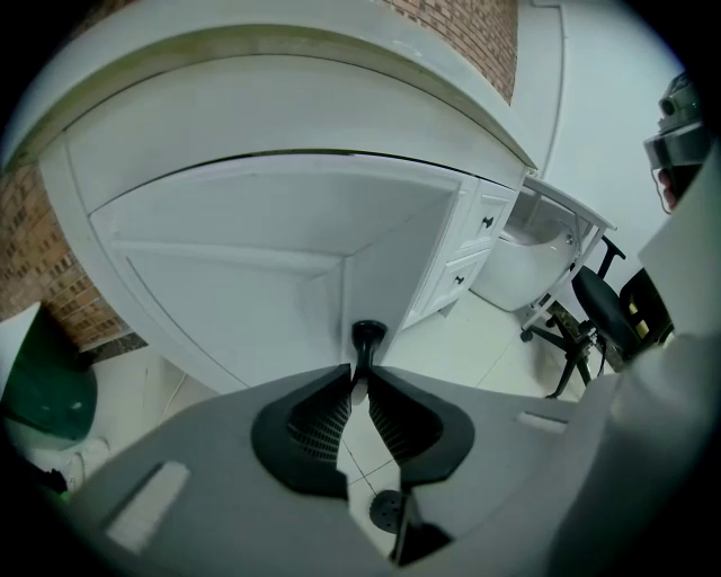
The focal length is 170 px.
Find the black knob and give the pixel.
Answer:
(368, 335)

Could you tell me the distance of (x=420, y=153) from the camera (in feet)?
0.621

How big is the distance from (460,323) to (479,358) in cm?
20.4

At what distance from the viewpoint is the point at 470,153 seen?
0.221 meters

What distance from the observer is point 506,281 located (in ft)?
2.672

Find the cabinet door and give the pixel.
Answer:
(238, 260)

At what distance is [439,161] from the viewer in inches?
8.30

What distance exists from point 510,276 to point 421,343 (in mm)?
665

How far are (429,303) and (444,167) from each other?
16.76 inches

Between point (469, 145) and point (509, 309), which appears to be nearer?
point (469, 145)

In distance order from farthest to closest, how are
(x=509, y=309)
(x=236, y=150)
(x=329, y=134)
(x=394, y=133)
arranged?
(x=509, y=309), (x=394, y=133), (x=329, y=134), (x=236, y=150)

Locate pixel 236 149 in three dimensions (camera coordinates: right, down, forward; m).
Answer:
(-0.107, -0.118, 0.100)

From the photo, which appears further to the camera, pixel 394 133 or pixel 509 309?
pixel 509 309

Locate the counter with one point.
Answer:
[283,80]

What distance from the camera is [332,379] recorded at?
8.7 centimetres

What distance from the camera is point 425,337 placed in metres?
0.725

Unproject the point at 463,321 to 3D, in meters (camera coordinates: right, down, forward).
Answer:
(0.545, 0.183, 0.824)

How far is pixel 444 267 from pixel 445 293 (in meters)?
0.175

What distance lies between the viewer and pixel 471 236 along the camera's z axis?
0.413m

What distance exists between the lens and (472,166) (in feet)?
0.801
